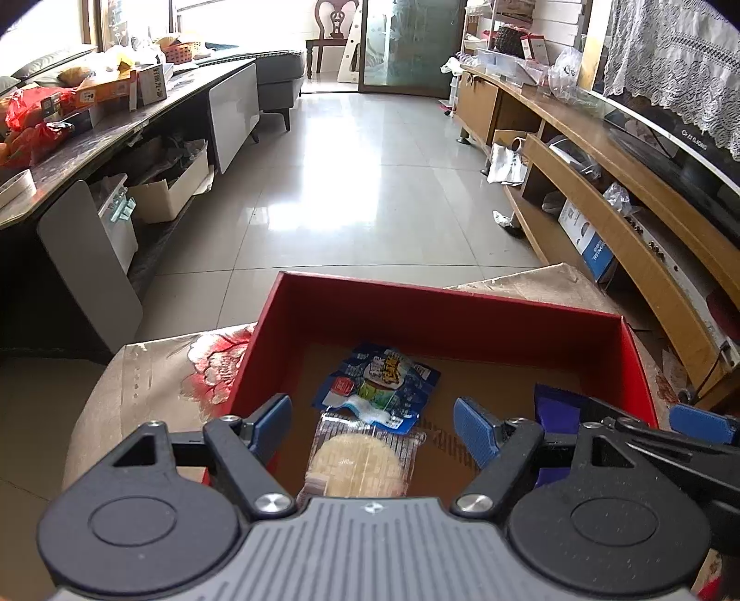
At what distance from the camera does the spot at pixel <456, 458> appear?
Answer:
It's about 0.223 m away.
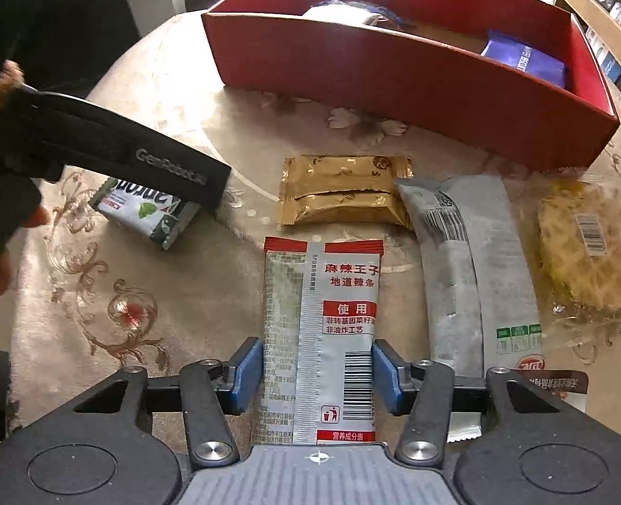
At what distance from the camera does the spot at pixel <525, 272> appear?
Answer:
It's about 0.153 m away.
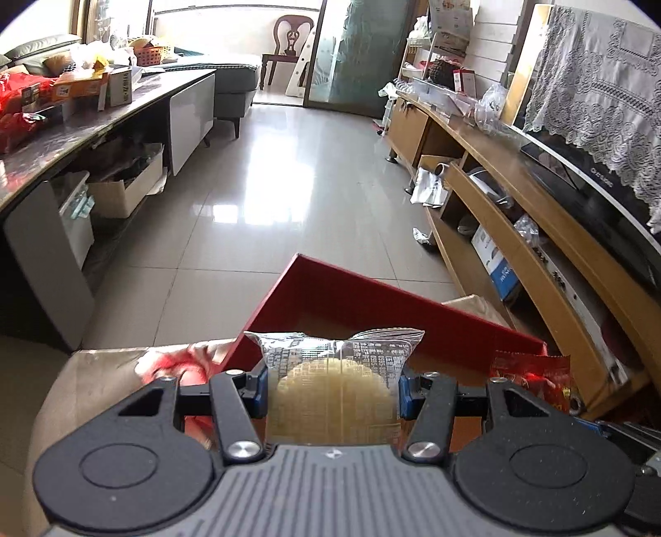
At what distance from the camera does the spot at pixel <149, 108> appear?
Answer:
It's about 0.626 m away.
